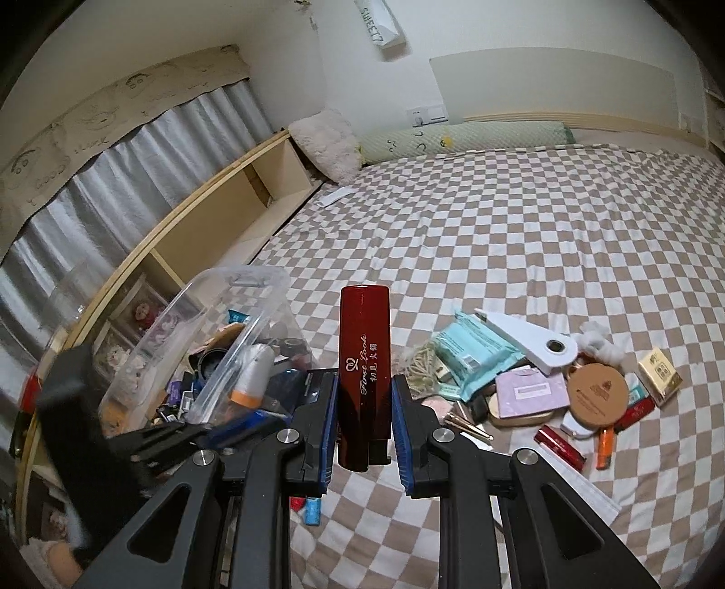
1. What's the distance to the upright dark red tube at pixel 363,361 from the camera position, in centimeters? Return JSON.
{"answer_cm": 11.8}
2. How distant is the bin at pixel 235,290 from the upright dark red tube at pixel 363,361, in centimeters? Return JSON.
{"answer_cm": 42.8}
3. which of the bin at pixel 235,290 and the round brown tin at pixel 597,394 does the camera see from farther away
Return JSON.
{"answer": "bin"}
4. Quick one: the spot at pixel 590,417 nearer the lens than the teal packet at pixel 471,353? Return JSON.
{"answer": true}
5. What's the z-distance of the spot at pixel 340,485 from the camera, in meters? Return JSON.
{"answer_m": 0.330}
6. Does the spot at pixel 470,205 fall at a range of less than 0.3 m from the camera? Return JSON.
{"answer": false}
